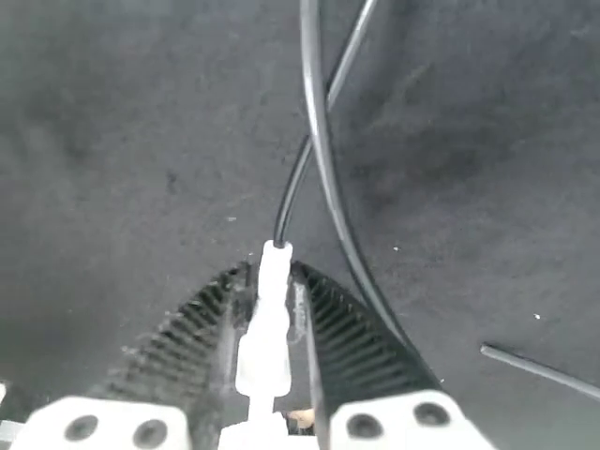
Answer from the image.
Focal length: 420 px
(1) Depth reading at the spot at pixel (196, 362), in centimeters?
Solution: 9 cm.
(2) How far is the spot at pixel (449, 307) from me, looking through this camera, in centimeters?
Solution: 19 cm.
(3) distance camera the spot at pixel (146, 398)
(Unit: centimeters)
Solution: 8 cm.
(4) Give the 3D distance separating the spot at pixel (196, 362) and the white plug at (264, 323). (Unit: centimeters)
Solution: 3 cm.
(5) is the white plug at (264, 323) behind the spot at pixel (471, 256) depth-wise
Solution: No.
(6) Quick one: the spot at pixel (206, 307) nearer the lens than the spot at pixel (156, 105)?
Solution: Yes.
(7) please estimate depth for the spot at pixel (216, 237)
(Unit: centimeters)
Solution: 17 cm.
